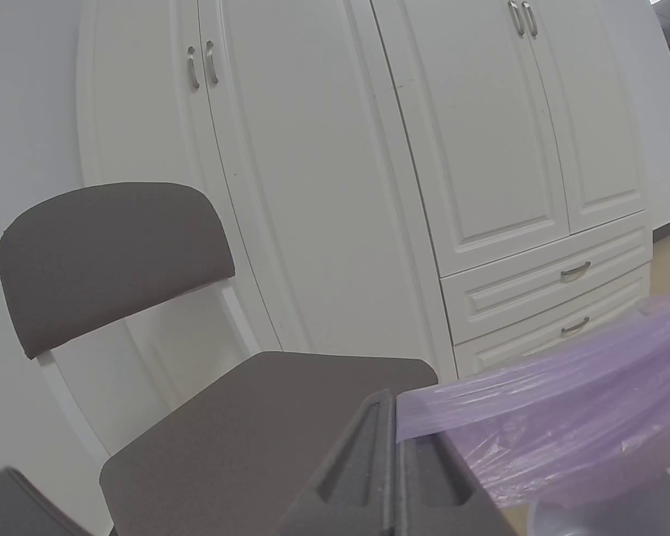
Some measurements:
camera depth of the surface at x=277, y=121 (cm):
55.0
camera depth of the surface at x=259, y=249 (cm):
61.0
camera depth of the surface at x=311, y=88 (cm):
53.2
